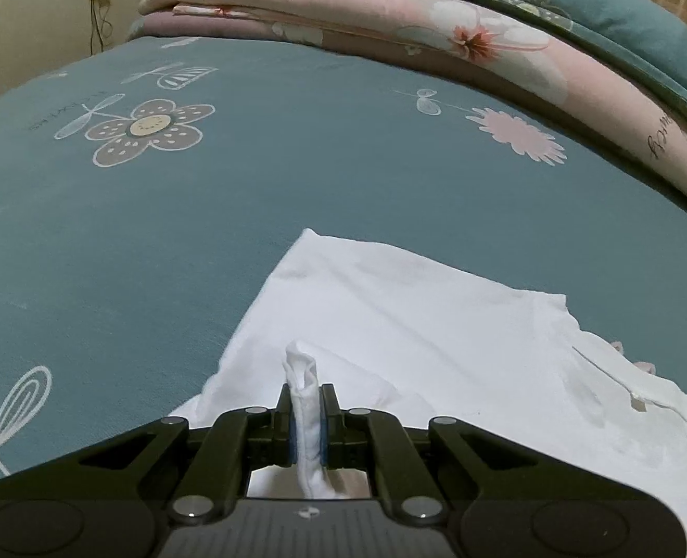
Operator: Taking depth into account, what's the distance between the bed at x=165, y=238 and the spot at pixel x=491, y=411?
[1] 350 mm
[2] 236 mm
Robot: [2]
Operator: From the spot at pixel x=13, y=181, how far is the spot at pixel x=177, y=130?
[1] 143 mm
[2] 100 mm
[3] 203 mm
[4] 288 mm
Robot: [3]
Operator: In terms of distance from the camera, does the spot at pixel x=248, y=249 exceed the spot at pixel x=491, y=411?
[1] No
[2] Yes
Robot: [2]
Operator: The spot at pixel x=206, y=310 vs the bed at x=165, y=238: is the first one farther from the camera?
[1] No
[2] Yes
Robot: [1]
Operator: How far off is the spot at pixel x=414, y=186 from whoever took this picture?
[1] 612 mm
[2] 330 mm
[3] 178 mm
Robot: [2]
Operator: Let me know whether the spot at pixel x=623, y=297 is farther from the camera than 600 mm.
[1] Yes
[2] No
Robot: [2]
Operator: distance from camera to the spot at pixel x=13, y=181?
[1] 304 mm
[2] 543 mm
Robot: [1]
